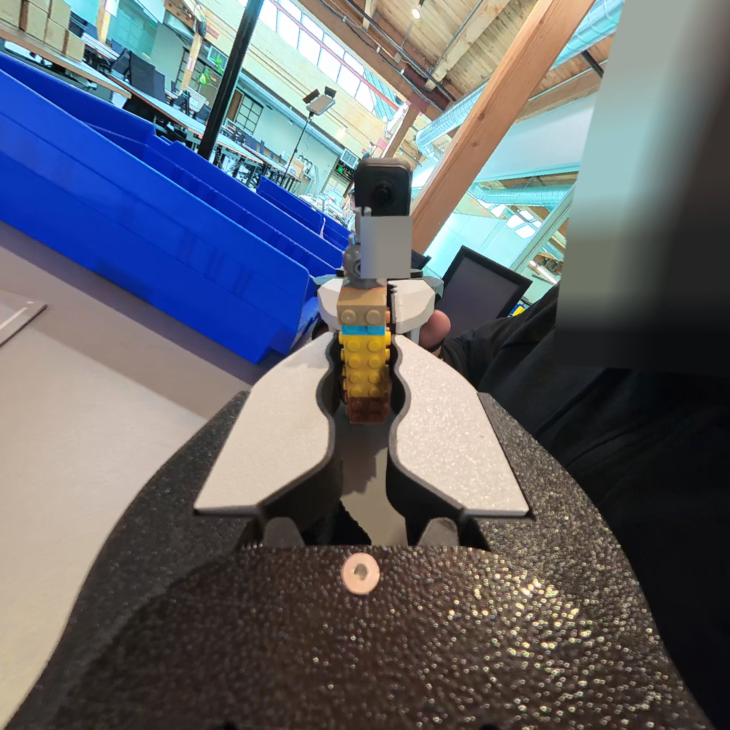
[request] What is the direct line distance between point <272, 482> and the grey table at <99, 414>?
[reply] 15 cm.
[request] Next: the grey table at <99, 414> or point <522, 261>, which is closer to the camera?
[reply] The grey table at <99, 414>.
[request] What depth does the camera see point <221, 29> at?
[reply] 476 cm.
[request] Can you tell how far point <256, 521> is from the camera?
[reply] 6 cm.
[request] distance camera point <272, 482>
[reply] 7 cm.
